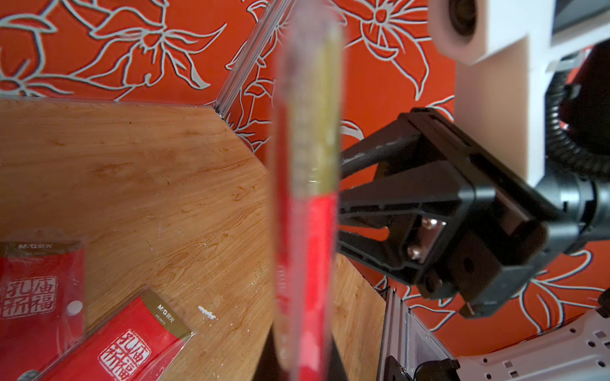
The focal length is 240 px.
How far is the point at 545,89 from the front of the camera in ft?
0.318

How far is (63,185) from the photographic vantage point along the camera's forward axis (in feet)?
1.052

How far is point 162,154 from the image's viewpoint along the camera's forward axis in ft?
1.542

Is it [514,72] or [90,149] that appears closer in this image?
[514,72]

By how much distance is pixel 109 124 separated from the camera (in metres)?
0.433

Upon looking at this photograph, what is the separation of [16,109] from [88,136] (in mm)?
85

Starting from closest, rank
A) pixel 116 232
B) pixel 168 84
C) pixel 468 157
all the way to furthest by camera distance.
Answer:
1. pixel 468 157
2. pixel 116 232
3. pixel 168 84

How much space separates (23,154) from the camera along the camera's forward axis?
31.2 cm

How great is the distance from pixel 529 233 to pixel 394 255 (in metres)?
0.056

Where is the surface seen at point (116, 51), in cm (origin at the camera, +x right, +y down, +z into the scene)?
(-34.9, -24.2, 43.7)

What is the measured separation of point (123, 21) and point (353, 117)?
20.20 inches

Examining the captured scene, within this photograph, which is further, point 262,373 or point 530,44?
point 530,44

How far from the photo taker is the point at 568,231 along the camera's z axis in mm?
97

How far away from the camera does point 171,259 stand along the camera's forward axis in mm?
355

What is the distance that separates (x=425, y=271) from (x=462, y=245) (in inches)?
0.88

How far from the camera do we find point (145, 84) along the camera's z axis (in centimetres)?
52.8

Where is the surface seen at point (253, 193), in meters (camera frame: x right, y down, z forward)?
(-0.123, 0.005, 0.581)
